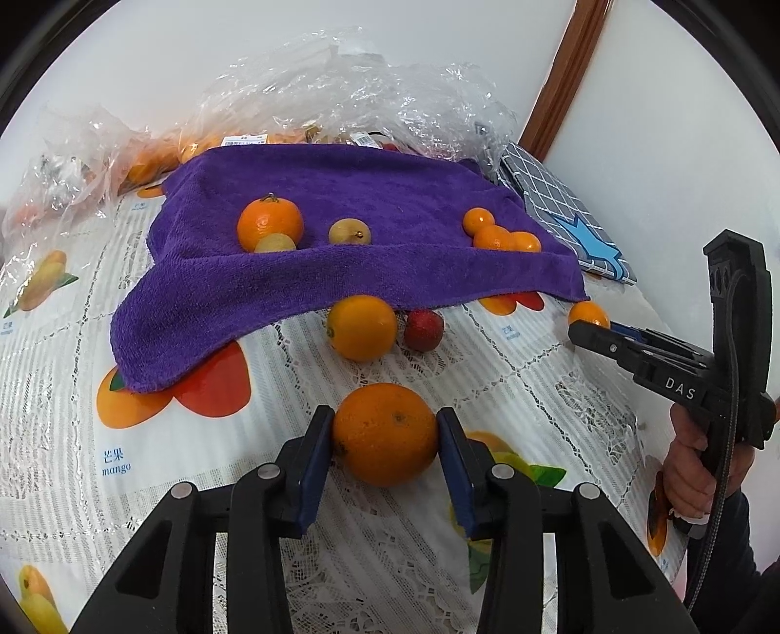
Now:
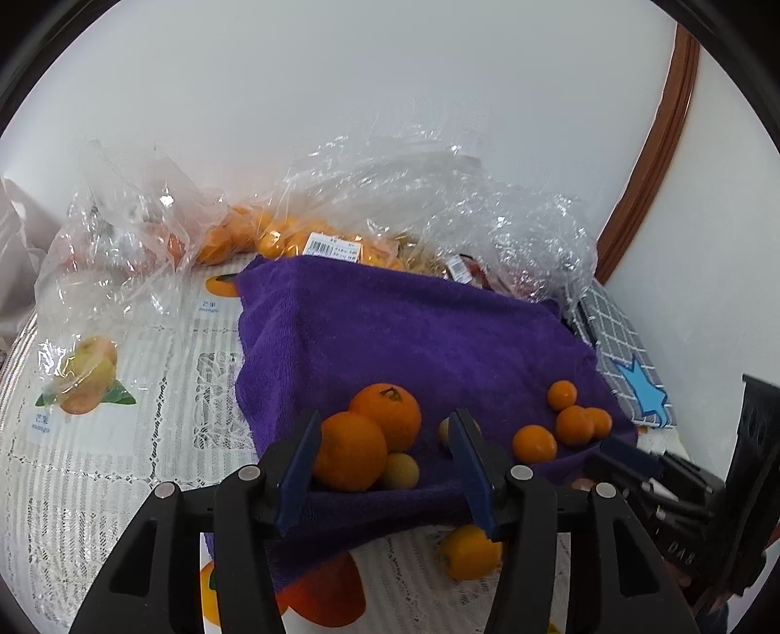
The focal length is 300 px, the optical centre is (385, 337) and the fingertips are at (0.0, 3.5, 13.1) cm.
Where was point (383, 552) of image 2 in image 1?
[272, 340]
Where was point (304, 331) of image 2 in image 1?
[211, 189]
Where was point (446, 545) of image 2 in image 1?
[327, 315]
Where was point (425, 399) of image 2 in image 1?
[322, 223]
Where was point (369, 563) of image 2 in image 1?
[256, 351]
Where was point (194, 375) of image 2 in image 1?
[124, 247]
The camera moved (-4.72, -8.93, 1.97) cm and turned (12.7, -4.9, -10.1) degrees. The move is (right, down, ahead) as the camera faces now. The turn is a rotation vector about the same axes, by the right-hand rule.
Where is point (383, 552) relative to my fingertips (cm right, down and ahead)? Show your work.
In image 1: (272, 340)
Lens distortion: too large to triangulate
Estimated depth ≈ 12.9 cm
Right of the camera ≈ -0.1 cm
Down from the camera ≈ 11.4 cm
From the fingertips = (right, down, depth) − fingertips = (-0.1, 11.4, 12.9) − (0.0, 3.5, 13.1) = (-0.1, 7.9, -0.2) cm
If I closed now, would that point be between the fingertips? no
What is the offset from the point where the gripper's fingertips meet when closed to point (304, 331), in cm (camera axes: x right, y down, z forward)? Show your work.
In image 1: (211, 189)
Lens distortion: too large to triangulate
Estimated depth ≈ 20.1 cm
Right of the camera ≈ -5.6 cm
Down from the camera ≈ -0.4 cm
From the fingertips = (right, down, depth) − fingertips = (-5.6, -0.4, 20.1) − (0.0, 3.5, 13.1) = (-5.6, -3.9, 7.0) cm
If I closed now, would that point be between the fingertips? no
